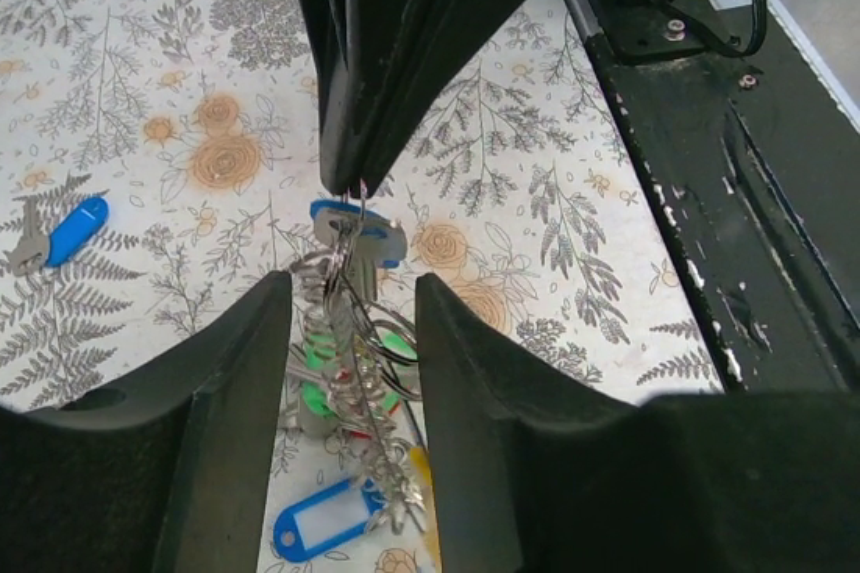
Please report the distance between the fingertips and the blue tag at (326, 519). 157 millimeters from the fingertips.
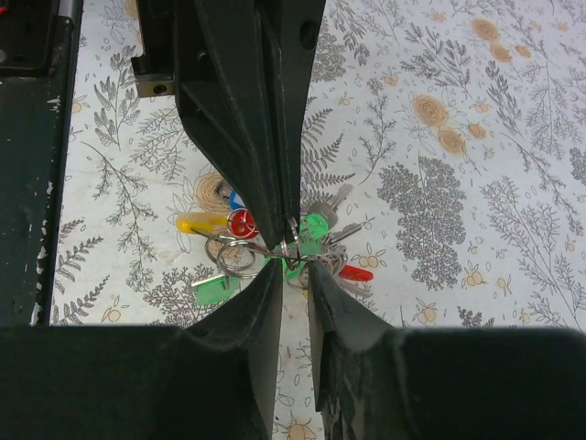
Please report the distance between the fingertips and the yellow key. 147 millimeters from the fingertips.
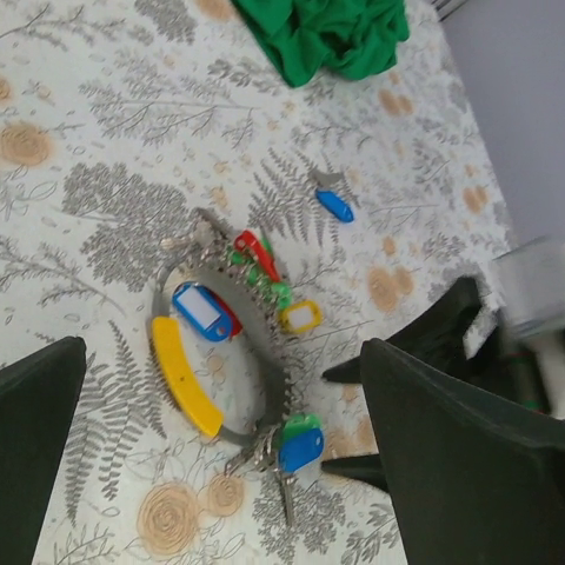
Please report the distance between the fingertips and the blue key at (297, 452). 193 millimeters from the fingertips.
